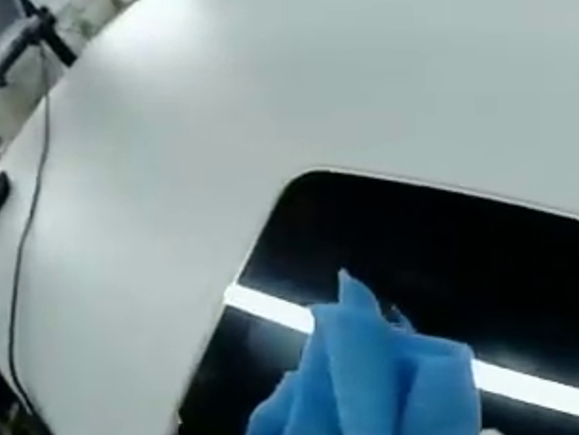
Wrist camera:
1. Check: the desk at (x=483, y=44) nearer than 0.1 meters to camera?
No
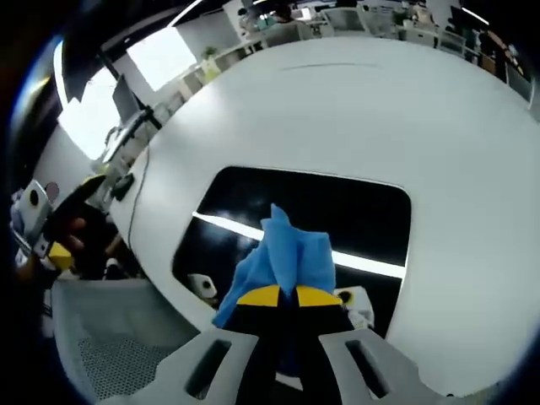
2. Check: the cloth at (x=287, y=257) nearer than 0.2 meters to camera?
Yes
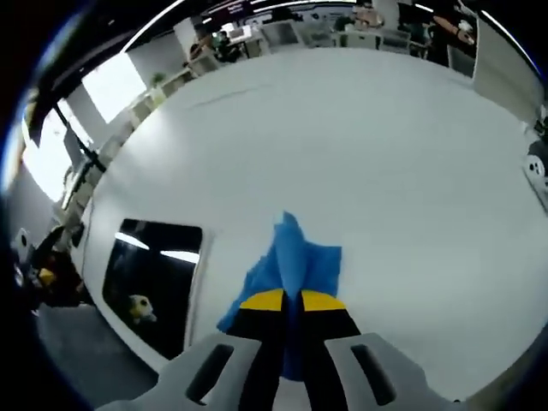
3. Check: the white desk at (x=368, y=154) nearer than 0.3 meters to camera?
Yes
